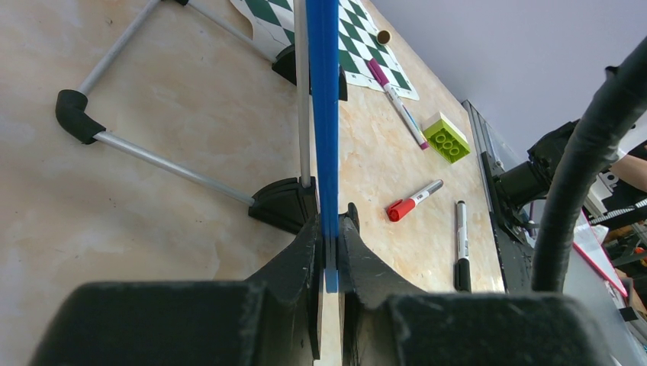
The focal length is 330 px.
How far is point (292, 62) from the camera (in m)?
0.286
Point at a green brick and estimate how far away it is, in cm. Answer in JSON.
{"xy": [445, 137], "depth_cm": 45.5}
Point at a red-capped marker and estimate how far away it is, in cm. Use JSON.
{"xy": [403, 206], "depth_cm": 30.0}
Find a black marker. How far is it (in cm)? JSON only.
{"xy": [461, 267], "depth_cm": 32.3}
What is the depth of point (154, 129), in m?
0.177
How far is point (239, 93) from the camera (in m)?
0.240
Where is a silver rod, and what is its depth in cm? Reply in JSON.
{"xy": [106, 137], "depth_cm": 15.5}
